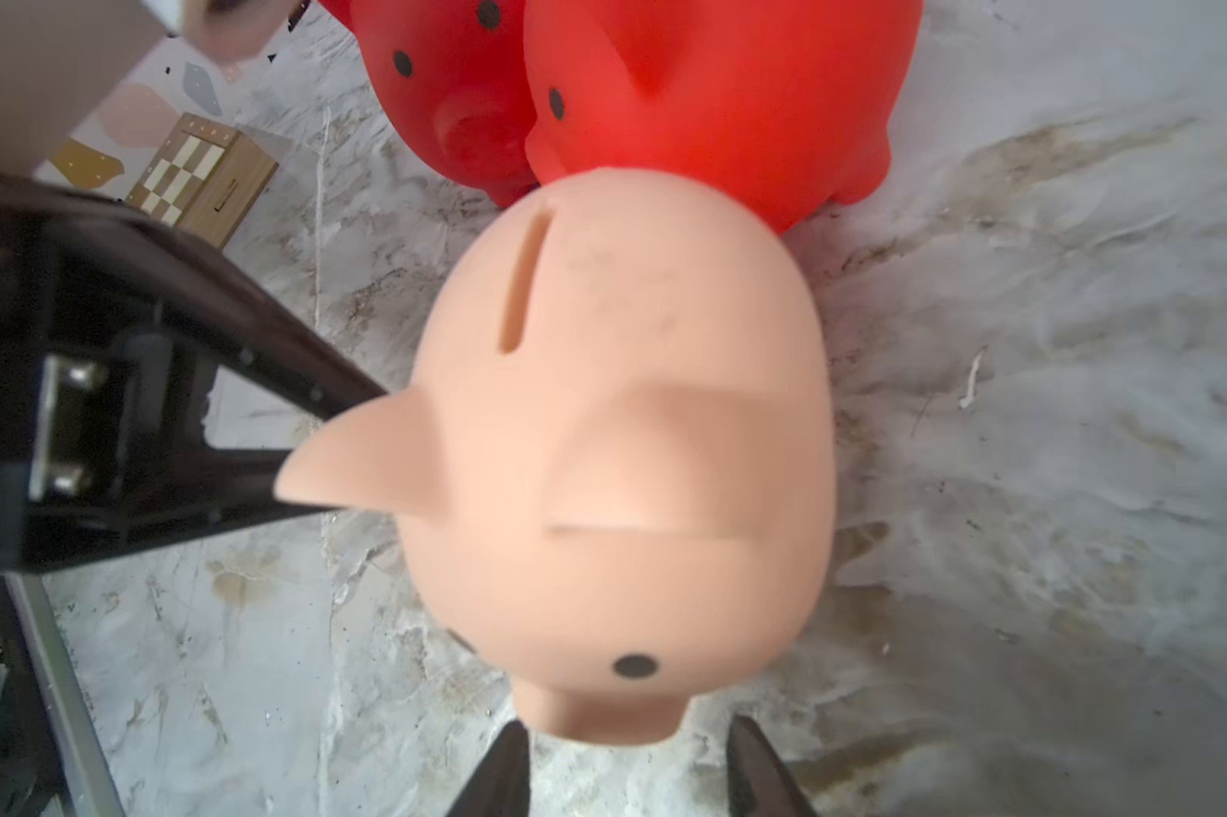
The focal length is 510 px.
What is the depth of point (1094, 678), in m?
0.119
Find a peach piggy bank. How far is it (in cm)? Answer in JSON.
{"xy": [595, 459], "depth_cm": 7.2}
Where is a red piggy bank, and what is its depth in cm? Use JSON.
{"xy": [743, 97], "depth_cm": 12.5}
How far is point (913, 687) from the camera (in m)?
0.132
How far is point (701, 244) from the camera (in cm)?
8.9
